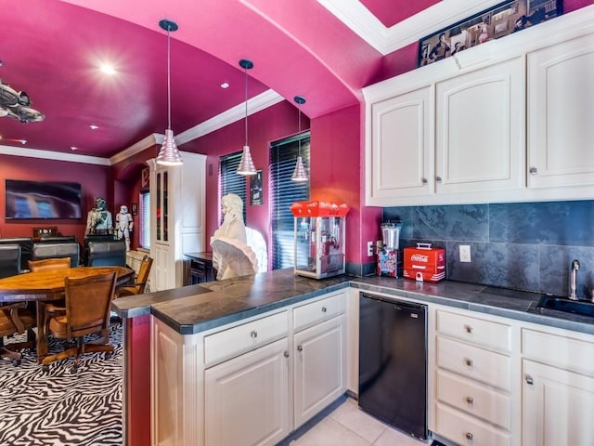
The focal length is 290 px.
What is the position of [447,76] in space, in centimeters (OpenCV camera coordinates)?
(100, -97, 193)

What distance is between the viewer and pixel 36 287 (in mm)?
2602

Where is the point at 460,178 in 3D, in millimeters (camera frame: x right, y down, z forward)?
(1071, -288, 1895)

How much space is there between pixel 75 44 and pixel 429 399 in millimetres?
3831

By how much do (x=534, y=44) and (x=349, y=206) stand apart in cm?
147

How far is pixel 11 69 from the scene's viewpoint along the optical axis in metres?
2.91

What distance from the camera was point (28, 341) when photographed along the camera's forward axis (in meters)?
3.09

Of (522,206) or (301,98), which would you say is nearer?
(522,206)

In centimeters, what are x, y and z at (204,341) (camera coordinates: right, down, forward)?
(-43, 55, 135)

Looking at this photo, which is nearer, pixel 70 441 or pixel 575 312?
pixel 575 312

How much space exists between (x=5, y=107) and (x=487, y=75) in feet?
13.5

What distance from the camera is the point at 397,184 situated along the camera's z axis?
2195 millimetres

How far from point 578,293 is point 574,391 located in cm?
65

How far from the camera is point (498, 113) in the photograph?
1.74m

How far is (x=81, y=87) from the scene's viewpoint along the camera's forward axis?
11.1 ft

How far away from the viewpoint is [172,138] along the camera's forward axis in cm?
192

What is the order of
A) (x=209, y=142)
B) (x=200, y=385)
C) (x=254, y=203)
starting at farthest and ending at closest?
(x=209, y=142)
(x=254, y=203)
(x=200, y=385)

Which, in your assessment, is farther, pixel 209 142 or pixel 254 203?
pixel 209 142

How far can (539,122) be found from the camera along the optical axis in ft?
5.25

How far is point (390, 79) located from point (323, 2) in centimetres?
70

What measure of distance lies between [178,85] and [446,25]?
2.65 m

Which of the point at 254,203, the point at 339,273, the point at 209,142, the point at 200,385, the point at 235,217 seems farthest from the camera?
the point at 209,142

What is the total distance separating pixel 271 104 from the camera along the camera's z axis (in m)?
3.51
